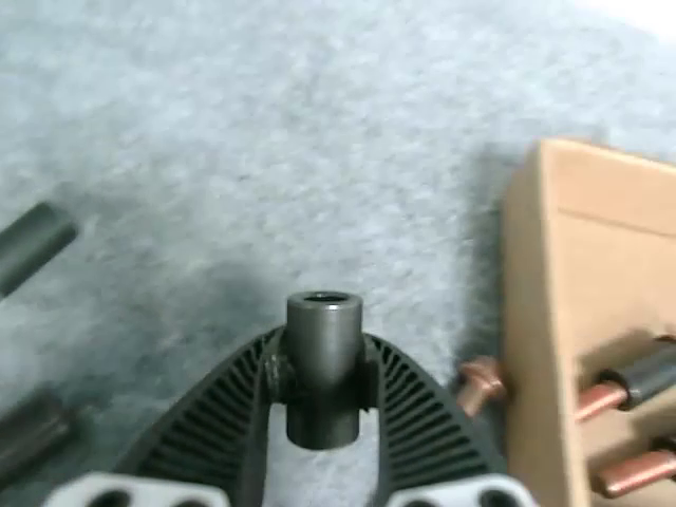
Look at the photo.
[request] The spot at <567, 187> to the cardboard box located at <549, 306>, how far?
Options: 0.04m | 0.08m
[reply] 0.08m
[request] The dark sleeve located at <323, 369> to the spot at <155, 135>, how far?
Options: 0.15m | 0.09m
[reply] 0.15m
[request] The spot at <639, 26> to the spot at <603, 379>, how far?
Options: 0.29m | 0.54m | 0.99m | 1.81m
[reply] 0.29m
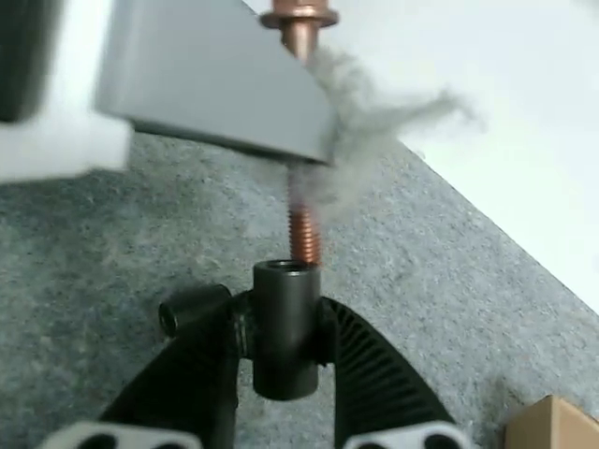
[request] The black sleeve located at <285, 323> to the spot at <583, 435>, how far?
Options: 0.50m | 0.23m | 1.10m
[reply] 0.23m
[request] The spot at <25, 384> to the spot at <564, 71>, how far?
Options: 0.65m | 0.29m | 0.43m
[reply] 0.43m
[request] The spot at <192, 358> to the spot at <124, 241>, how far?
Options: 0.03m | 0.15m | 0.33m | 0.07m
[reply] 0.15m
